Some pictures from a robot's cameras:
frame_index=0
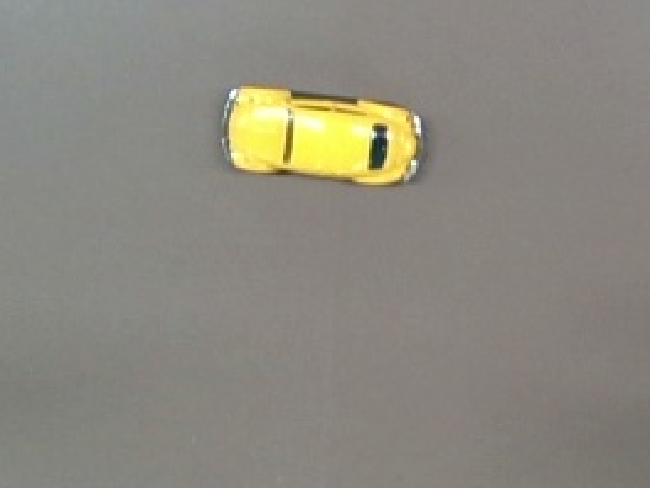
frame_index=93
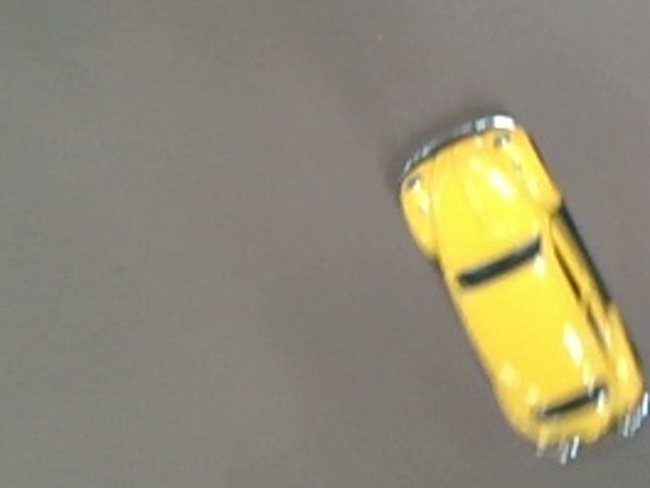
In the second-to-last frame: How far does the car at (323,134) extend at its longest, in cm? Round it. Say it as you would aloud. eleven centimetres
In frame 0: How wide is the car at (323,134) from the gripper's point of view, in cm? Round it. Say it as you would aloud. four centimetres
